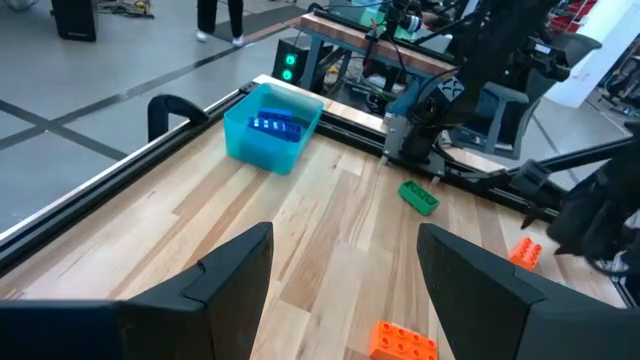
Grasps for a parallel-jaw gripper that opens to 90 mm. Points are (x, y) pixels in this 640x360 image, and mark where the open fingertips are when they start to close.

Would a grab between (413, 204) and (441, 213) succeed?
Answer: No

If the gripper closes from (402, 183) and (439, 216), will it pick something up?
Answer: Yes

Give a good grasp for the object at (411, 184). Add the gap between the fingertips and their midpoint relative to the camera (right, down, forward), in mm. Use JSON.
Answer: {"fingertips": [[395, 188], [435, 215]], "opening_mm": 79, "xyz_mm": [157, 32, 548]}

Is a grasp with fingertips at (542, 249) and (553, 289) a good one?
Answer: No

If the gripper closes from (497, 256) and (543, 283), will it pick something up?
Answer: No

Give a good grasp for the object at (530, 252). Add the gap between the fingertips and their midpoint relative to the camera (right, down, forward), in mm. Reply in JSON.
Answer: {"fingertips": [[507, 246], [539, 267]], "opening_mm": 53, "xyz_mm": [317, 117, 508]}

